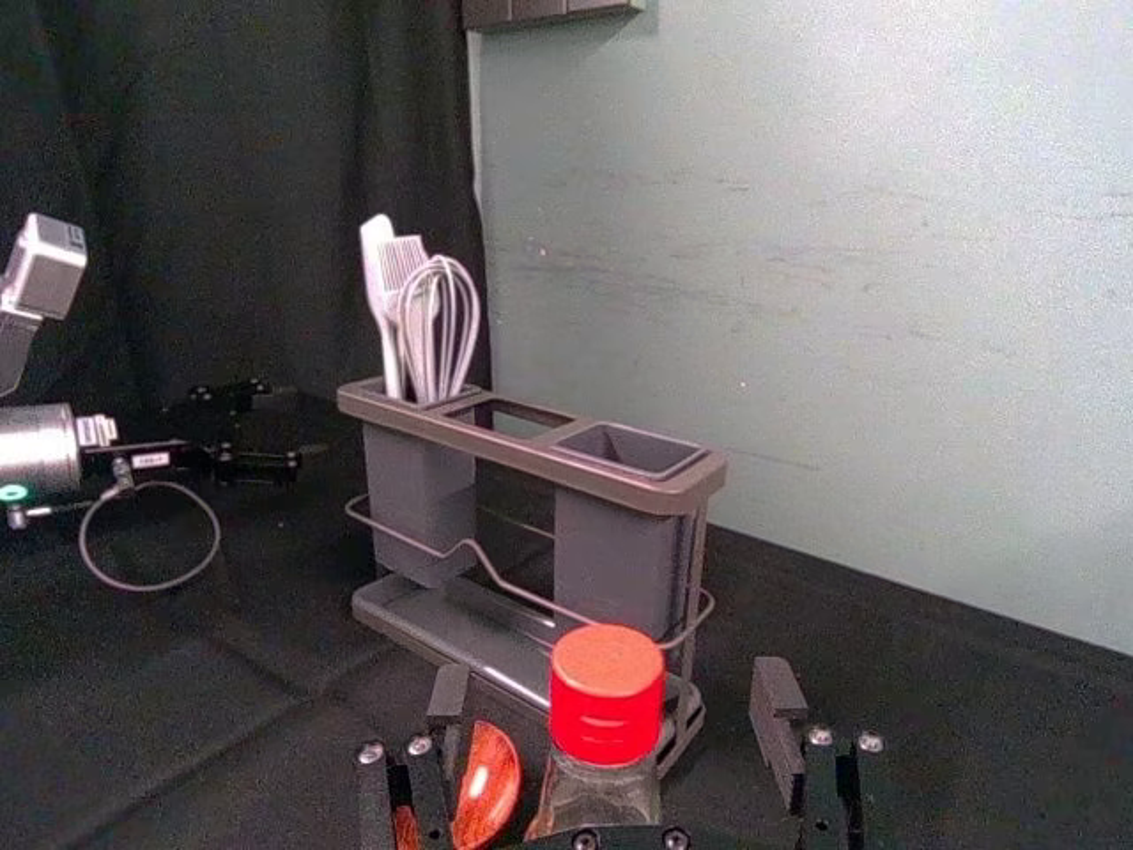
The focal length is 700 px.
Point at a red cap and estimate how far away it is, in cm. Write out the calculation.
Pixel: (608, 668)
Endpoints: (607, 625), (607, 765)
Size in pixels = 765 − 625 = 140 px
Physical size ≈ 3.4 cm
Depth = focal length × physical size ÷ size in pixels = 700 × 3.4 ÷ 140 = 17.0 cm
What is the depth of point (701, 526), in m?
0.322
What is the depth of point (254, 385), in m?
0.533
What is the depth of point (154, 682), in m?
0.411
